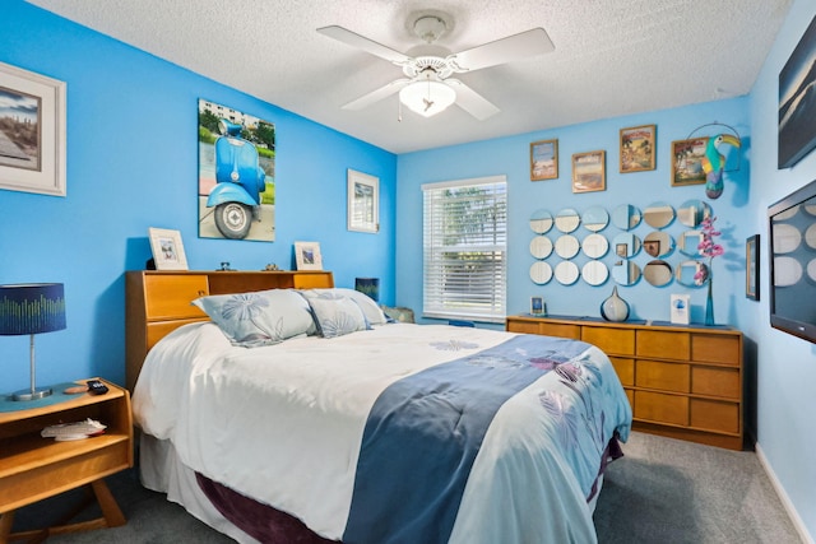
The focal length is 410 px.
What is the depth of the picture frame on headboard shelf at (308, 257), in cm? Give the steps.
Edges: (295, 256), (321, 256)
Actual span ≈ 23.8 cm
Apparent span = 321 - 295 = 26 px
Depth = focal length · actual span / apparent span = 410 · 23.8 / 26 = 375.3 cm
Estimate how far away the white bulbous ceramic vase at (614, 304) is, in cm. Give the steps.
Edges: (615, 285), (615, 322)
Actual span ≈ 31.1 cm
Apparent span = 322 - 285 = 37 px
Depth = focal length · actual span / apparent span = 410 · 31.1 / 37 = 344.6 cm
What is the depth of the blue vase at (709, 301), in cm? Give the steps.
Edges: (710, 277), (709, 325)
Actual span ≈ 37.7 cm
Apparent span = √((710 - 709)² + (325 - 277)²) = 48 px
Depth = focal length · actual span / apparent span = 410 · 37.7 / 48 = 322.0 cm
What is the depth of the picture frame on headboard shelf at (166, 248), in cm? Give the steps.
Edges: (168, 228), (168, 270)
Actual span ≈ 26.6 cm
Apparent span = 270 - 228 = 42 px
Depth = focal length · actual span / apparent span = 410 · 26.6 / 42 = 259.7 cm
